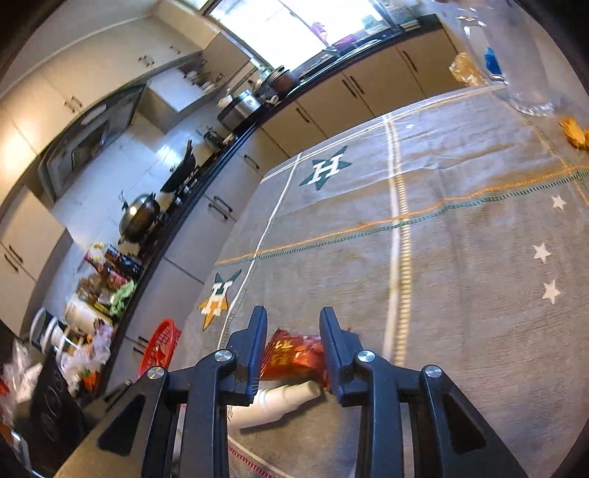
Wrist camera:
the spot at (x=369, y=84) observed depth: 96.8 centimetres.
camera distance the spot at (x=150, y=300) minus the spot at (x=422, y=139): 56.9 centimetres.
range to the spot at (x=110, y=252): 85.4 centimetres.
camera-to-spot at (x=145, y=146) distance: 131.1 centimetres.
the spot at (x=290, y=404) distance from viewpoint: 13.7 centimetres.
distance between the spot at (x=290, y=404) and the spot at (x=110, y=252): 115.0 centimetres.
